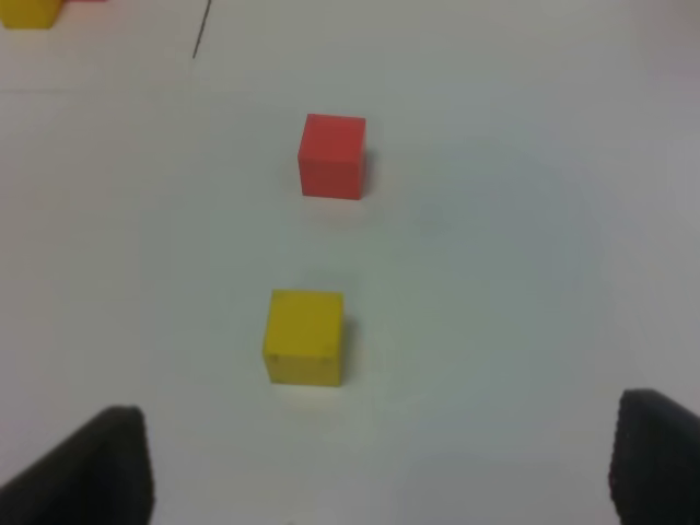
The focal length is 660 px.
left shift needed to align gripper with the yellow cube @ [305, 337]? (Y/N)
Y
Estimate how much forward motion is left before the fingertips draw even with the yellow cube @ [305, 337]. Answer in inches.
8.7
